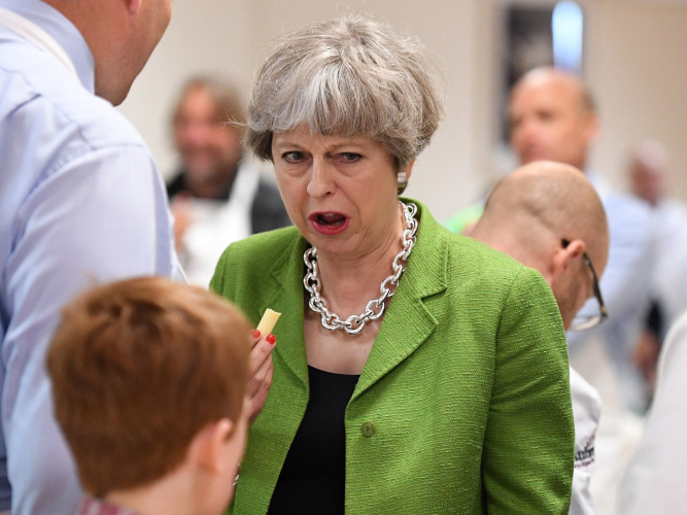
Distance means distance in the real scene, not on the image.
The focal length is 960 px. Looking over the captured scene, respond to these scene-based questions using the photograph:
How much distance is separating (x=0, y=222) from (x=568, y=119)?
3.22 m

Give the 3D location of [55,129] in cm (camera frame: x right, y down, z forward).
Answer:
(-43, -19, 142)

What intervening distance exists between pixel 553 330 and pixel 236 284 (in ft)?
2.31

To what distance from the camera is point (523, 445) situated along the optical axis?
1.89 metres

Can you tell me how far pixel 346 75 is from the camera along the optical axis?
191 cm

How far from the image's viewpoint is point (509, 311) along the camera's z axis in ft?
6.23

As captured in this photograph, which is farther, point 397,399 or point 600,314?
point 600,314

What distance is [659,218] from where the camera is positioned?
7491 millimetres

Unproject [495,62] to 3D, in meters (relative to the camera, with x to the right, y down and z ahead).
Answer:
(1.32, -1.69, 8.35)

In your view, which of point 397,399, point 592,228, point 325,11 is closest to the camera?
point 397,399

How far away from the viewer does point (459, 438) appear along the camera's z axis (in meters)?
1.84

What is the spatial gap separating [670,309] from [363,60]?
5116 millimetres

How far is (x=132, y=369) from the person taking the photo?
1171 millimetres

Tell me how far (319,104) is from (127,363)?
858 millimetres

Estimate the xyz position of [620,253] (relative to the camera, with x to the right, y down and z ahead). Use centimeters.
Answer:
(110, -1, 383)

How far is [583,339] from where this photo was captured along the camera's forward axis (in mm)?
3363

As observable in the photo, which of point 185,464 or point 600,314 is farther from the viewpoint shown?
point 600,314

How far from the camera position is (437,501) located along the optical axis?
1824mm

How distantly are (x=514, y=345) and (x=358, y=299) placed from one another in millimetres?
355

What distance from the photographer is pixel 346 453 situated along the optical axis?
1.86 m

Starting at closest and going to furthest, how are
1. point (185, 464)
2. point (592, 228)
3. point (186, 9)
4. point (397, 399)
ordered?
point (185, 464), point (397, 399), point (592, 228), point (186, 9)

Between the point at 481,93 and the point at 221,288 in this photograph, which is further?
the point at 481,93

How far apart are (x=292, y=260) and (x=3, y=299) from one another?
802 millimetres
